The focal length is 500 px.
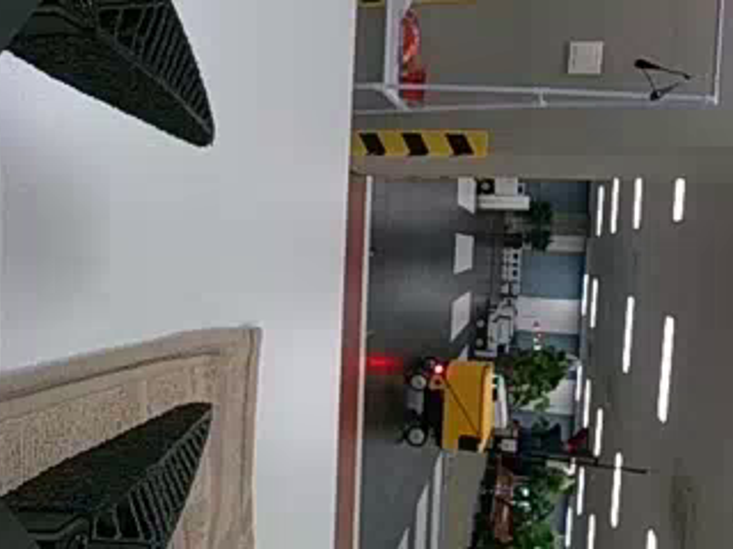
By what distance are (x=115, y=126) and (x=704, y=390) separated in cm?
555.5

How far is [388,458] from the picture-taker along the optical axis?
4125mm

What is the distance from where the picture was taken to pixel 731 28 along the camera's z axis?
165.9cm

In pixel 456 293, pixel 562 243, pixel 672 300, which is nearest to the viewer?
pixel 672 300

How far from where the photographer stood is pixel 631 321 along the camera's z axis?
7800 millimetres

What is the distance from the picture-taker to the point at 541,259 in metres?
12.02

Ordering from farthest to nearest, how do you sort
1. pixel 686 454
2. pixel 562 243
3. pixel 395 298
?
pixel 562 243 → pixel 686 454 → pixel 395 298

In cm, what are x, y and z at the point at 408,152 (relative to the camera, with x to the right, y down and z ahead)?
(18.8, -52.8, 212.7)

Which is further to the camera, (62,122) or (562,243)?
(562,243)

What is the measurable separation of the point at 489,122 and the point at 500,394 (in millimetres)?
5993

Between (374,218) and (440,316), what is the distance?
2.90m

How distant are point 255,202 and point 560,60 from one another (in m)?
1.89

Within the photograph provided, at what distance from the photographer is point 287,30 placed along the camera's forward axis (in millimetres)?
398

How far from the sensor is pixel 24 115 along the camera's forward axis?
0.21 metres

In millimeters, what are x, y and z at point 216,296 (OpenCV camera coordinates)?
(-98, 14, 338)

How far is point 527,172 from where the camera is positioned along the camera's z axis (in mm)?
2469

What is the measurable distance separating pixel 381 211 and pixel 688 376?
397.3cm

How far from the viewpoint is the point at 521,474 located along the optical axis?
12.14 metres

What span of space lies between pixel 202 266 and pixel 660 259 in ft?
24.06

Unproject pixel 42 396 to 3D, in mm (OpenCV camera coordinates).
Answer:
(-135, 51, 219)

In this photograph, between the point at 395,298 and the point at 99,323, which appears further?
the point at 395,298

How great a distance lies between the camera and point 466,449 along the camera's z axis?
4.25m

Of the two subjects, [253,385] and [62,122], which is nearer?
[62,122]
